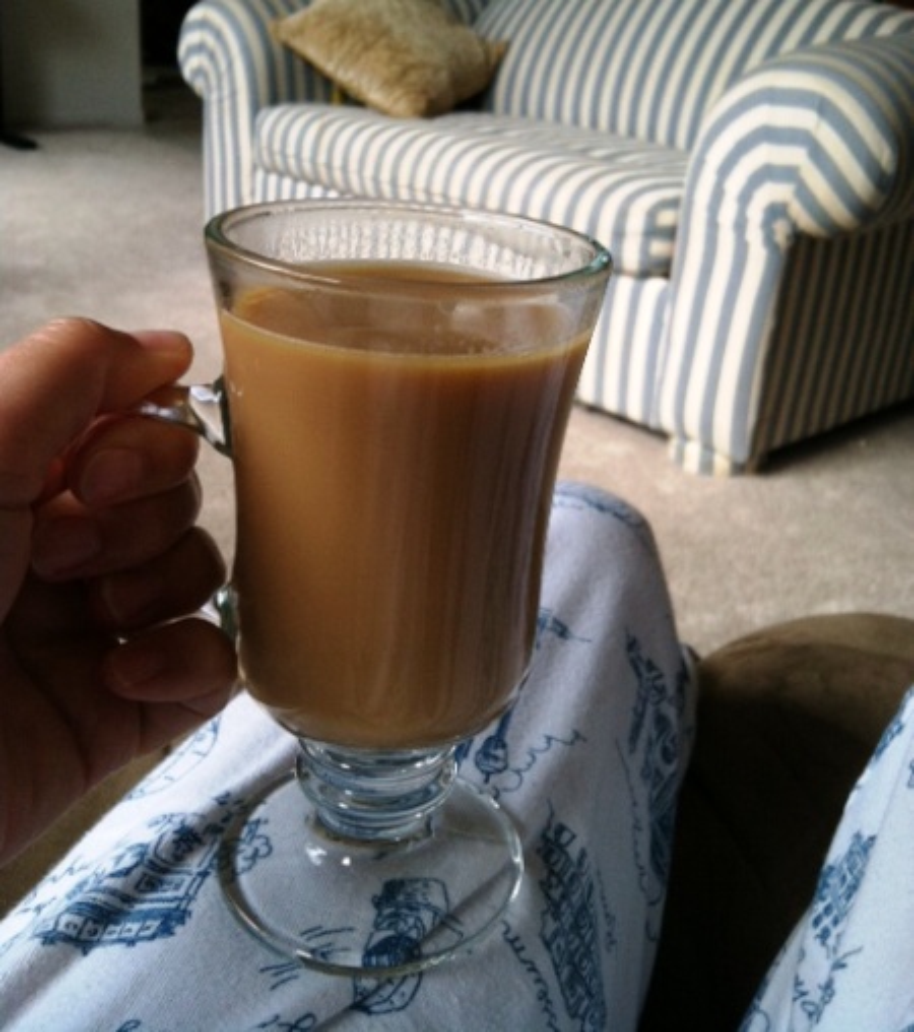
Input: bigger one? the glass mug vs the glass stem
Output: glass mug
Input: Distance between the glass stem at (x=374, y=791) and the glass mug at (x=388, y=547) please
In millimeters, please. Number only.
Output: 64
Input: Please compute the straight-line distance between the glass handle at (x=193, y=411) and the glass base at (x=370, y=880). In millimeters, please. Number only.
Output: 106
